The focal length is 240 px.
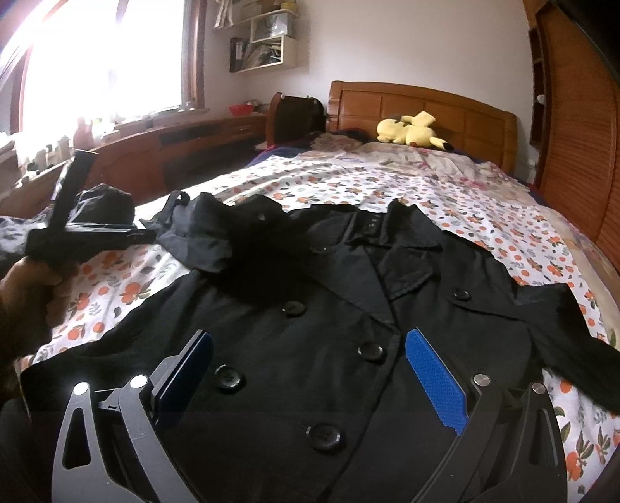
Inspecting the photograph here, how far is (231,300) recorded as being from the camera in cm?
26.0

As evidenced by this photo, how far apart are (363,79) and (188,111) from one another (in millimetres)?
1380

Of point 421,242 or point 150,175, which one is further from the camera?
point 150,175

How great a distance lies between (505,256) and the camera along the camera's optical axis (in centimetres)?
36.8

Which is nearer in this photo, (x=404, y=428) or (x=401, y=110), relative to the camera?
(x=404, y=428)

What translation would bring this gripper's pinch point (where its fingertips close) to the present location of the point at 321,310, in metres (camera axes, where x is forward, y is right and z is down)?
(0.128, 0.011, 0.015)

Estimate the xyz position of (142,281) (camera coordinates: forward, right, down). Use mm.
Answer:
(302, -260, 29)

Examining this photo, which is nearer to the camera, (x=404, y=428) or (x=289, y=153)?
(x=404, y=428)

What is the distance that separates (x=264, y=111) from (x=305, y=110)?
764 mm

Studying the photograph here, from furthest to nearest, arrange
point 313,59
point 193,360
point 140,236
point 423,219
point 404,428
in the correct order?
point 313,59
point 423,219
point 140,236
point 404,428
point 193,360

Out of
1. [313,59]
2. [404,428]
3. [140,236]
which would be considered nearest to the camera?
[404,428]

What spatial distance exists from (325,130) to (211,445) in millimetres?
1962

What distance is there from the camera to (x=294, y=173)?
74.5 cm

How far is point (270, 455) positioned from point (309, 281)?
21.1cm

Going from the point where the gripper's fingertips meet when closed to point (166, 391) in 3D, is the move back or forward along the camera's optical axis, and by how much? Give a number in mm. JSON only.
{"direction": "back", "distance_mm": 66}

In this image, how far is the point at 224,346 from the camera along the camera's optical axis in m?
0.207

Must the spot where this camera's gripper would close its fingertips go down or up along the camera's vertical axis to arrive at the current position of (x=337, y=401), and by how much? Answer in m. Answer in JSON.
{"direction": "down", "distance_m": 0.070}

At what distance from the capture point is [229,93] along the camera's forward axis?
166.2 centimetres

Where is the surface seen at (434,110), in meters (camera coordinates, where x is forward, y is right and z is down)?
(1.273, 0.890, -1.096)

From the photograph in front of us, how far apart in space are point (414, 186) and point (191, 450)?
0.840 metres

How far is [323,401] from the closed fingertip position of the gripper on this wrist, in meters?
0.078

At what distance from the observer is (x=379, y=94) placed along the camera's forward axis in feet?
4.592

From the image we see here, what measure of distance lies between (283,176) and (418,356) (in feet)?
2.335

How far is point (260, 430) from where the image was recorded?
0.456 ft

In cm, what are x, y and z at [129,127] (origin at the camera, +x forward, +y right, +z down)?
(100.4, -115.8, -87.2)

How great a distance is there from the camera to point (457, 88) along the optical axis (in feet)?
3.779

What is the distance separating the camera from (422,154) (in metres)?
1.184
